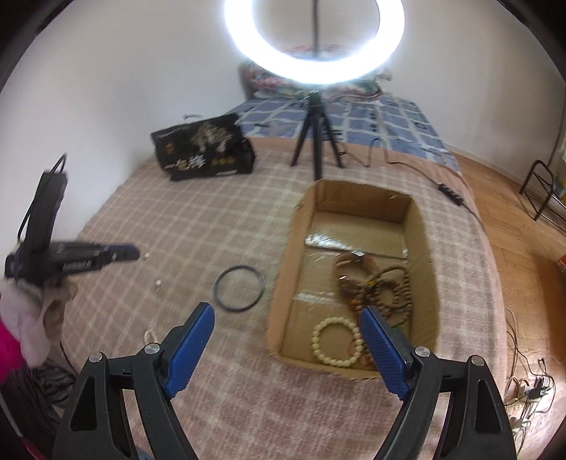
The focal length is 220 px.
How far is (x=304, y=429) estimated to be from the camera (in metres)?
0.17

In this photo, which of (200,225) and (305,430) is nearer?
(305,430)

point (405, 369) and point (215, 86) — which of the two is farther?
point (215, 86)

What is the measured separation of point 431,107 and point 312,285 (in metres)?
1.66

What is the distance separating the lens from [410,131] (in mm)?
674

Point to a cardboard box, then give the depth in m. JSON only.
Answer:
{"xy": [283, 283], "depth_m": 0.237}

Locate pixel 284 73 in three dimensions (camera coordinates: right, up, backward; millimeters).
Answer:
(0, 275, -268)

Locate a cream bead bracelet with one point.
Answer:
[336, 340]

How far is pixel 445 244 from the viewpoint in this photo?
0.995ft

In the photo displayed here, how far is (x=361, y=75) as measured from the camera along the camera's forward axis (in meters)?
0.25

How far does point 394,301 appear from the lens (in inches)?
9.79

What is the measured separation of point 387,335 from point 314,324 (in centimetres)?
17.2

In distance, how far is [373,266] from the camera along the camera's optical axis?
0.889 feet

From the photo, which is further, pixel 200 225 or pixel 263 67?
pixel 200 225

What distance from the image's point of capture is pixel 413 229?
0.923ft

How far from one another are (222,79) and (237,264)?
1008mm

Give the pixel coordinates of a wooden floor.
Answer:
(524, 255)

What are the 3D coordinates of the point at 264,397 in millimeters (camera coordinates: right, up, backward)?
(-23, -170, -200)

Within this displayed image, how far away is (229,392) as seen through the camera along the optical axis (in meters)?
0.20

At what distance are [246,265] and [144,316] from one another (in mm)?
181
